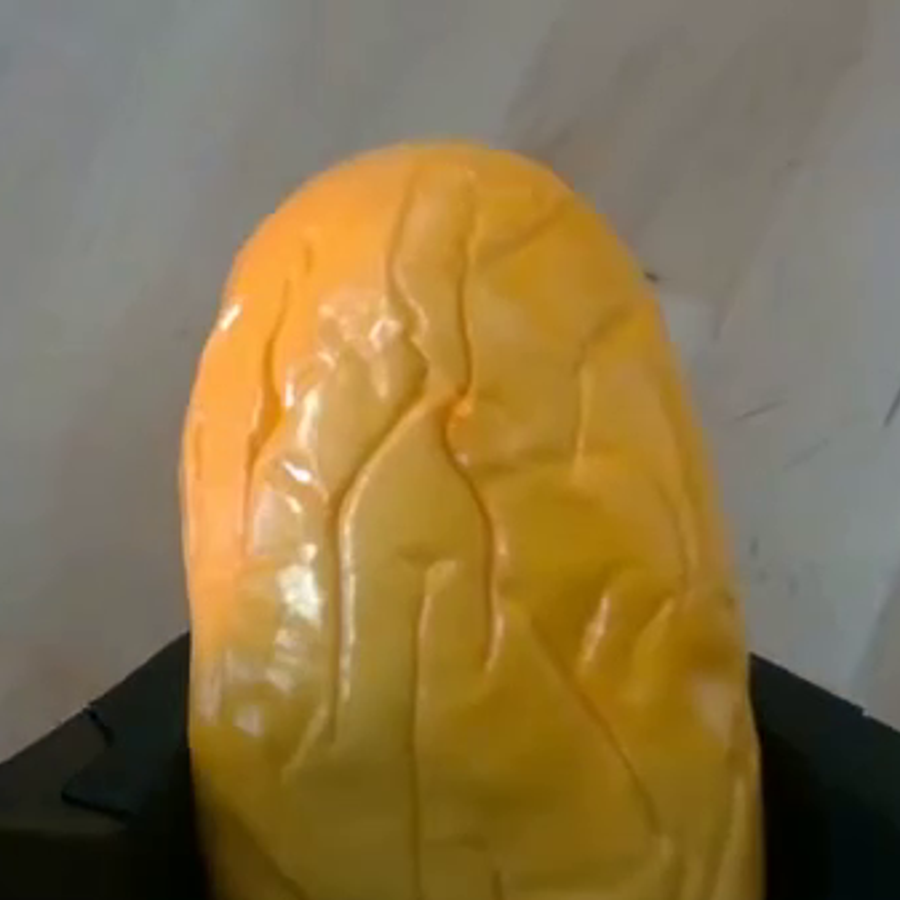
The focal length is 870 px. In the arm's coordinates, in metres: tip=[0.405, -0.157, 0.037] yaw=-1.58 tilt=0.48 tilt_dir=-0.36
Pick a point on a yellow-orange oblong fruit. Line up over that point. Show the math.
Yellow-orange oblong fruit: at (476, 743)
Where the gripper would land: (448, 639)
Offset right in the image ≈ -0.009 m, after correcting for the viewing angle (in raw pixels, the point is right of the landing spot)
Offset up in the image ≈ -0.004 m
Image right, in the arm's axes = (cos(yaw), sin(yaw)) = (cos(-1.58), sin(-1.58)) = (-0.009, -1.000)
Image up, in the arm's axes = (-sin(yaw), cos(yaw)) = (1.000, -0.009)
Move = offset right × image right + offset up × image up = -0.009 × (-0.009, -1.000) + (-0.004) × (1.000, -0.009) = (-0.004, 0.009) m
Goal = tip + move = (0.405, -0.157) + (-0.004, 0.009) = (0.401, -0.148) m
Length of the move = √((-0.004)² + 0.009²) = 0.010 m
Lined up already (within 0.02 m)? 0.010 < 0.02, so yes
